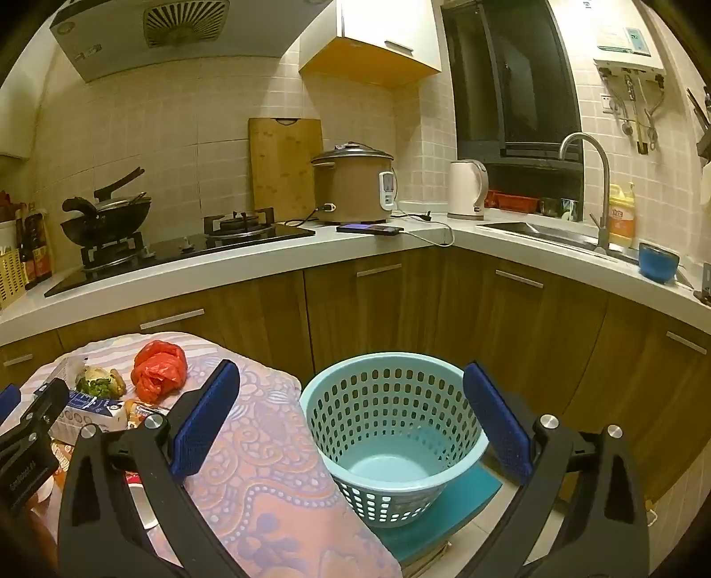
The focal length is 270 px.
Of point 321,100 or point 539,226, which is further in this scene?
point 321,100

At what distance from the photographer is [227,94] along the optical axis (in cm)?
79.5

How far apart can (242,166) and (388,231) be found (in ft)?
2.28

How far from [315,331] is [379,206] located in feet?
1.39

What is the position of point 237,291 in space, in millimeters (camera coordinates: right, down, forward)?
(-235, 3, 518)

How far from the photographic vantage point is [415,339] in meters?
0.87

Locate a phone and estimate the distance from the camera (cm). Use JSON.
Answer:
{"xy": [369, 229], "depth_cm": 64.4}

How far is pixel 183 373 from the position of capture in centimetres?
28.7

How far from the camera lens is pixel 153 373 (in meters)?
0.25

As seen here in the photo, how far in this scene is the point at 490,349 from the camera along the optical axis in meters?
0.73

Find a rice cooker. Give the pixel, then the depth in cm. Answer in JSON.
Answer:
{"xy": [353, 182], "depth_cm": 76.4}

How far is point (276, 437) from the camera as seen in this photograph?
241 millimetres

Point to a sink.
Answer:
[542, 234]

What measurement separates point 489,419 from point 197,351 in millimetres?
407

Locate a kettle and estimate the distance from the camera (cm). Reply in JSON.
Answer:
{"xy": [467, 189], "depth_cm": 94.6}

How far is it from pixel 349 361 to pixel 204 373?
9.26 inches

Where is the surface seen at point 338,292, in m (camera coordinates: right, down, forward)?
(-0.037, 0.006, 0.655)

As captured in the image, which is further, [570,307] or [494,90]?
[494,90]

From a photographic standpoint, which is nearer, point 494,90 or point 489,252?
point 489,252

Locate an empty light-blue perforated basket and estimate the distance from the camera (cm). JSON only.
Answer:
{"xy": [391, 427], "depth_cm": 49.8}

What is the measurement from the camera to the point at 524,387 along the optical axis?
631 mm

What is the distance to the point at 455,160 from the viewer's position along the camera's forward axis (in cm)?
126.7
